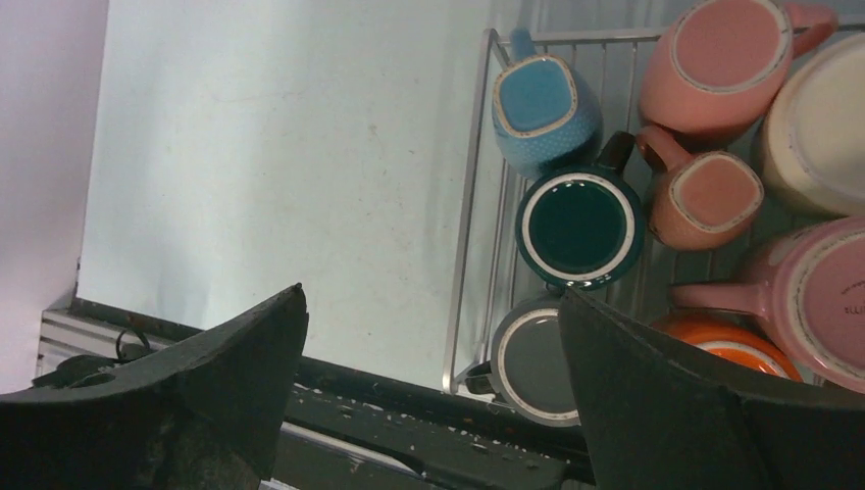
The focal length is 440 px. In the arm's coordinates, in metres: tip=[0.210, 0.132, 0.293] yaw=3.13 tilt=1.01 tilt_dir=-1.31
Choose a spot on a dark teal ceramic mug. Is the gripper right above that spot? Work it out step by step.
Dark teal ceramic mug: at (579, 227)
Where the gripper would land: (552, 279)
Gap right in the picture: about 0.036 m
Gap up in the picture: about 0.035 m
Picture right, in the arm's axes = (cos(yaw), sin(yaw)) = (cos(3.13), sin(3.13)) = (-1.000, 0.012)
Picture up, in the arm's axes = (-sin(yaw), cos(yaw)) = (-0.012, -1.000)
Move = gap right * picture right + gap up * picture up = 0.036 * (-1.000, 0.012) + 0.035 * (-0.012, -1.000) = (-0.036, -0.035) m
Goal = tip + move = (0.210, 0.132) + (-0.036, -0.035) = (0.174, 0.097) m
Distance to move = sqrt((-0.036)^2 + (-0.035)^2) = 0.050 m
Lined up (within 0.02 m)? 0.050 >= 0.02, so no
